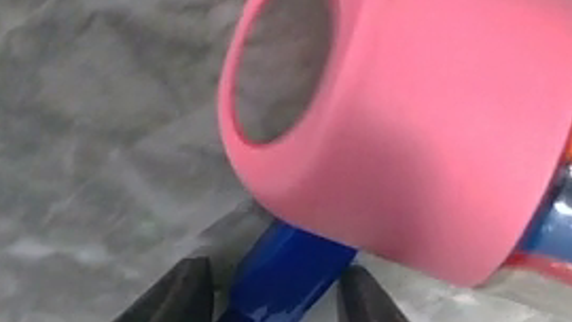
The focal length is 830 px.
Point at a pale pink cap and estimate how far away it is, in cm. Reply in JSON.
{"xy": [422, 155], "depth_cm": 9.7}
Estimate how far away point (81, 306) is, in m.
0.157
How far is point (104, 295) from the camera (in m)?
0.156
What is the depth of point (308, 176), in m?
0.101
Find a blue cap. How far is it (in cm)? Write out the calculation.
Position in the image: (291, 267)
Edge pixels: (242, 263), (302, 317)
Size in pixels = √((302 − 242)² + (317 − 263)²) = 81 px
Real size ≈ 1.4 cm
Distance from the camera = focal length × real size ÷ size in pixels = 830 × 1.4 ÷ 81 = 14.3 cm
